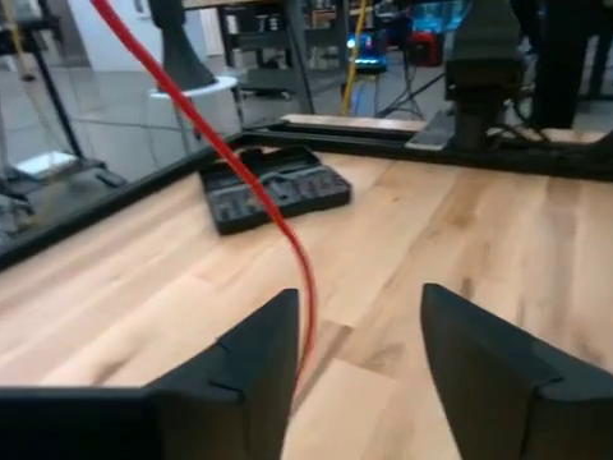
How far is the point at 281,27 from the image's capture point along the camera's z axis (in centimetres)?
351.4

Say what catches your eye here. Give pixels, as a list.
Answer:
- red wire (263, 194)

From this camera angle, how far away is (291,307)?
8.9cm

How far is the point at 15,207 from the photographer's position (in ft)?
8.438

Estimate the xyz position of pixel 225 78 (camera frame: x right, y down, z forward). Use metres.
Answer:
(-0.395, -0.742, 2.055)

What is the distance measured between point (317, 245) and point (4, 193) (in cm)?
286.3

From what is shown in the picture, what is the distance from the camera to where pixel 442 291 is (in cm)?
9.8

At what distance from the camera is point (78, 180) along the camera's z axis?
2944 mm

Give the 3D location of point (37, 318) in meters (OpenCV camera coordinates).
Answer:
(-0.232, 0.077, 0.367)

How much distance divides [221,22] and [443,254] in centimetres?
381.8

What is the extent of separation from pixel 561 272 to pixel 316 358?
218 mm

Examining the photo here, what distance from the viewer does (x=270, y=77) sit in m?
3.375

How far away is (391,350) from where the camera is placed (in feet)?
0.935

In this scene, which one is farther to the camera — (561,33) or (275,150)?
(561,33)

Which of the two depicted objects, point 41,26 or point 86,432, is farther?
point 41,26

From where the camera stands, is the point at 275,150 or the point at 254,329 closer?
the point at 254,329

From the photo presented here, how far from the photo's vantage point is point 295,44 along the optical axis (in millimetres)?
2761

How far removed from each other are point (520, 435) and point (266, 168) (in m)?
0.580
